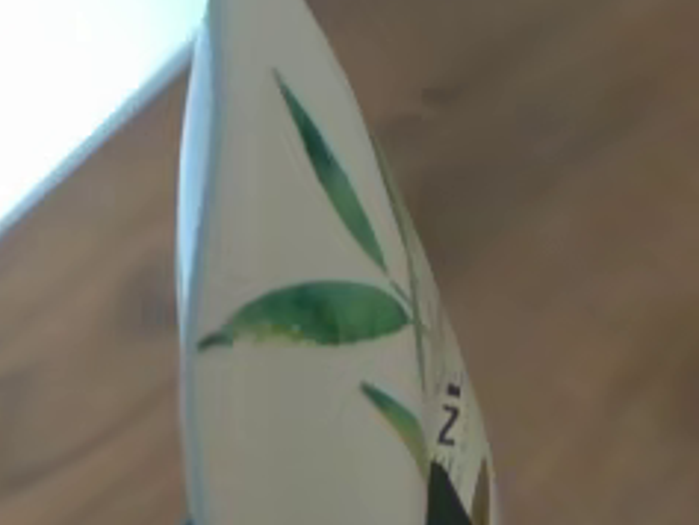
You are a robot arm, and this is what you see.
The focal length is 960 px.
Q1. I'd like the distance from the camera to the point at (617, 479). [m]
A1. 0.336

Q2. Next: depth of the point at (78, 151) minus depth of the point at (317, 502). [m]
A2. 0.356

Q3. Judging from the image, how far is the point at (541, 408) from the point at (641, 272) in m?
A3. 0.060

Q4. For this image, determine the depth of the point at (541, 408). [m]
A4. 0.347

Q5. Range to the point at (641, 272) in m?
A5. 0.347

